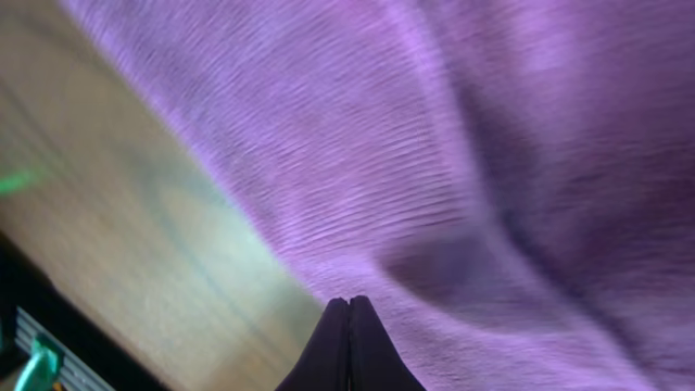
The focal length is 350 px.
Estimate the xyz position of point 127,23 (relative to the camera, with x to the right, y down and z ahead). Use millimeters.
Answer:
(-80, -63, 129)

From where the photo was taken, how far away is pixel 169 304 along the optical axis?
200mm

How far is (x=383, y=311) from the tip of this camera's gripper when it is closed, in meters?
0.049

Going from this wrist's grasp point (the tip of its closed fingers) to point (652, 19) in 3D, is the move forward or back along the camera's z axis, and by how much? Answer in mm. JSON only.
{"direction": "back", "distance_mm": 19}

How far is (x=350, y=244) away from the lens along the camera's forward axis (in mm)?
133

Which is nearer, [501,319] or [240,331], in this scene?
[501,319]

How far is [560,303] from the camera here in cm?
10.9

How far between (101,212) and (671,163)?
0.767 feet

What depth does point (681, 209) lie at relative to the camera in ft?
0.286

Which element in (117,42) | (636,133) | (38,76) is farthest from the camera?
(38,76)

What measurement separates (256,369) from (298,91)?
0.156m

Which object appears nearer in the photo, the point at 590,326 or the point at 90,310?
the point at 590,326

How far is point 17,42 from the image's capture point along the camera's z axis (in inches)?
6.17

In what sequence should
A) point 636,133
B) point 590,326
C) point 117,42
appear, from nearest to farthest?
point 636,133 < point 590,326 < point 117,42

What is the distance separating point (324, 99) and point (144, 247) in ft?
0.446

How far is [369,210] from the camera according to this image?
0.404 feet

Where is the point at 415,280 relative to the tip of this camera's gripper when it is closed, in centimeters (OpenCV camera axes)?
(2.6, -0.3, 3.3)

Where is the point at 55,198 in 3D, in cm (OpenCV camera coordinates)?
(-16.5, 0.2, 19.9)

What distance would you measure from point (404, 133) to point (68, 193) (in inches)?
7.49

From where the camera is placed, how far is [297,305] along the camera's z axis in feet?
0.520

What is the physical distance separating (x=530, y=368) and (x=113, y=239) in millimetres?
209

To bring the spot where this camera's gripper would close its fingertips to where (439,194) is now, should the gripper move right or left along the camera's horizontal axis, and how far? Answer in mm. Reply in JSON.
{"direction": "right", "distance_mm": 30}

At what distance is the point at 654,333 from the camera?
10.3 cm

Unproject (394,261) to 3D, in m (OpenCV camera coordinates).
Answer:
(0.018, 0.024, 0.128)

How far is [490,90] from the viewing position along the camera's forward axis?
0.092 meters

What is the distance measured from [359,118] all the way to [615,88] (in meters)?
0.066

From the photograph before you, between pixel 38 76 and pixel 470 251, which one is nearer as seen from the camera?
pixel 470 251
